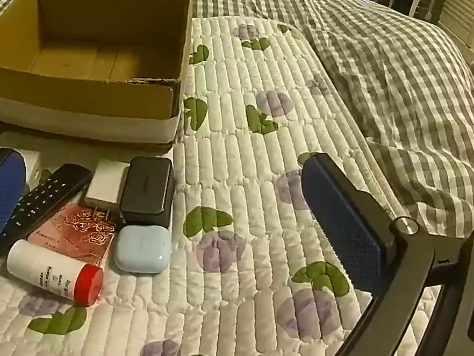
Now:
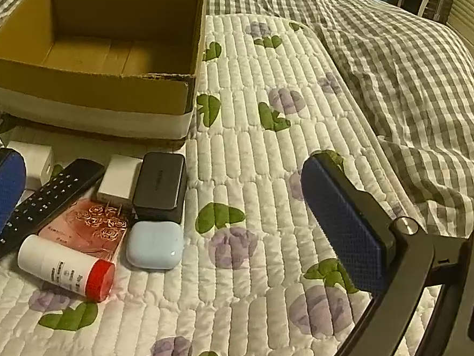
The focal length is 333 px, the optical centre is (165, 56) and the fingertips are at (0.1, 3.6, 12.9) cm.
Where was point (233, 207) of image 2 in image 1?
[221, 210]
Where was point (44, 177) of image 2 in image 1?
[32, 182]
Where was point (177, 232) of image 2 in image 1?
[165, 236]
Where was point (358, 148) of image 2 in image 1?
[346, 149]
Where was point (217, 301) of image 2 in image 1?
[205, 304]
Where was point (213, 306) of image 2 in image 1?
[201, 309]
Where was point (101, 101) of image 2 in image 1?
[87, 106]
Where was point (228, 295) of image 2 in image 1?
[216, 298]
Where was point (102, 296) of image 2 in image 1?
[90, 300]
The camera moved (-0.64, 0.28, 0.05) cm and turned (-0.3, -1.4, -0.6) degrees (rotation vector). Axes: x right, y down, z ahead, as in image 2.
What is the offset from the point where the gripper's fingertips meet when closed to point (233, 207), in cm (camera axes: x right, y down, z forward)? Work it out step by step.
Match in image 1: (221, 210)
Lens distortion: too large to triangulate
Depth ≈ 28.7 cm
Right of the camera ≈ 6.5 cm
Down from the camera ≈ 14.2 cm
From the fingertips = (right, down, depth) - fingertips = (6.5, 14.2, 28.7) - (0.1, 3.6, 12.9) = (6.4, 10.6, 15.8) cm
Would closing now pinch that exact spot? no
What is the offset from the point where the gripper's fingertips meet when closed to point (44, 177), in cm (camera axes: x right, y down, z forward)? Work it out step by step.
Match in image 1: (32, 182)
Lens distortion: too large to triangulate
Depth ≈ 30.0 cm
Right of the camera ≈ -12.0 cm
Down from the camera ≈ 12.0 cm
From the fingertips = (right, down, depth) - fingertips = (-12.0, 12.0, 30.0) - (0.1, 3.6, 12.9) = (-12.1, 8.4, 17.1) cm
Would closing now pinch that exact spot? no
